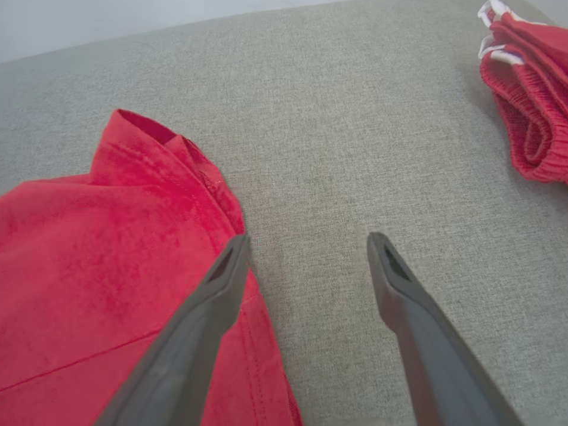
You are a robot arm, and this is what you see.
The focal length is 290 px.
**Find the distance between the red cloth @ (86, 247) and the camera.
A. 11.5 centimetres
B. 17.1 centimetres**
B. 17.1 centimetres

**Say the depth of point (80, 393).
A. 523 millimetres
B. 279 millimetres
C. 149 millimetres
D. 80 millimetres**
C. 149 millimetres

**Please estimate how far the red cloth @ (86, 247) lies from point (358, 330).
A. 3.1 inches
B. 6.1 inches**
B. 6.1 inches

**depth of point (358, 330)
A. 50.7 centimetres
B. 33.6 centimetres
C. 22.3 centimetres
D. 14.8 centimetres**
D. 14.8 centimetres

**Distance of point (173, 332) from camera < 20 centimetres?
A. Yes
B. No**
A. Yes

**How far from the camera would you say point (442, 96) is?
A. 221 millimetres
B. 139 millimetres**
A. 221 millimetres

